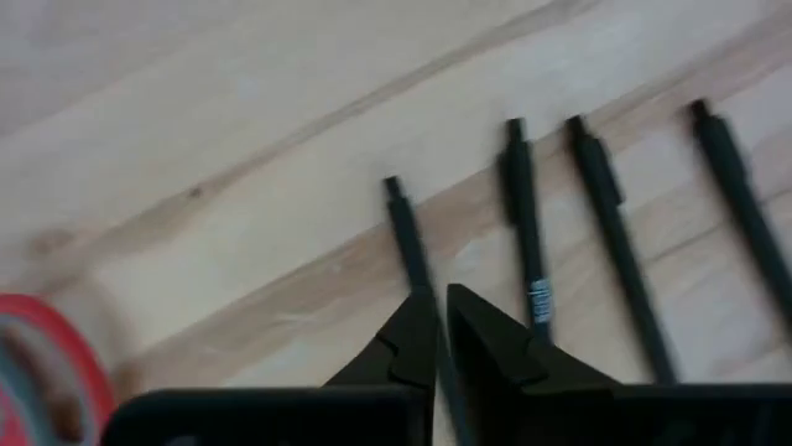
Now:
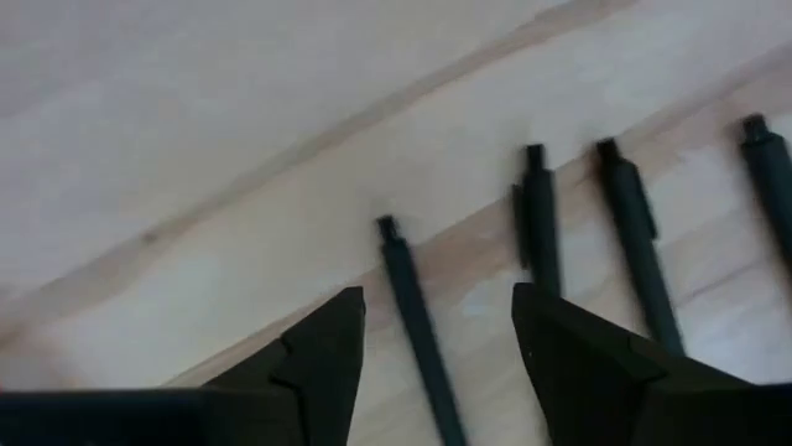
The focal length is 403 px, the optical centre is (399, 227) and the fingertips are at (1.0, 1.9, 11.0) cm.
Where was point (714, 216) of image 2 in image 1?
[674, 185]
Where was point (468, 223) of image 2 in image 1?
[461, 186]
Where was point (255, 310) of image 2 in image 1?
[279, 257]
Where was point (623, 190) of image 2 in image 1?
[591, 158]
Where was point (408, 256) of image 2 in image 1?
[410, 214]
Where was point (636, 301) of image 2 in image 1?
[610, 260]
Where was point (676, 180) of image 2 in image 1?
[638, 154]
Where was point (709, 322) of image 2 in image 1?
[678, 280]
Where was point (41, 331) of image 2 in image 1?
[94, 275]
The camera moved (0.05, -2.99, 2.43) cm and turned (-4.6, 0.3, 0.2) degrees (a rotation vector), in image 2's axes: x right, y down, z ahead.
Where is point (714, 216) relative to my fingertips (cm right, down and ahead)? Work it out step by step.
Match in image 1: (674, 185)
Lens distortion: small
With the camera's turn undone = (674, 185) rotated by (4.6, -0.3, -0.2) degrees = (674, 151)
Parallax in y = 151 - 216 = -65 px
Pixels from centre = 151 - 227 = -76 px
Depth = (focal length * move down - pixels from centre * move ahead) / parallax = (403 * (-2.99) - (-76) * 2.43) / (-65) = (-1204.97 - (-184.68)) / (-65) = -1020.29 / (-65) = 15.7 cm
Right of the camera: about 12.5 cm
Down from the camera: about -0.4 cm
Offset = (right, down, depth) - fingertips = (12.5, -0.4, 15.7) - (1.0, 1.9, 11.0) = (11.5, -2.3, 4.7) cm
Between the fingers? no
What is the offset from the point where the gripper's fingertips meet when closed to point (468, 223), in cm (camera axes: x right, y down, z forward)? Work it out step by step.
Match in image 1: (461, 186)
Lens distortion: small
With the camera's turn undone = (461, 186) rotated by (4.6, -0.3, -0.2) degrees = (459, 153)
Parallax in y = 153 - 223 = -70 px
Pixels from centre = 153 - 227 = -74 px
Depth = (focal length * move down - pixels from centre * move ahead) / parallax = (403 * (-2.99) - (-74) * 2.43) / (-70) = (-1204.97 - (-179.82)) / (-70) = -1025.15 / (-70) = 14.6 cm
Right of the camera = (x - centre x) * depth / focal length = (468 - 399) * 14.6 / 403 = 2.5 cm
Down from the camera = (y - centre y) * depth / focal length = (223 - 227) * 14.6 / 403 = -0.1 cm
Offset = (right, down, depth) - fingertips = (2.5, -0.1, 14.6) - (1.0, 1.9, 11.0) = (1.5, -2.0, 3.6) cm
Between the fingers? no
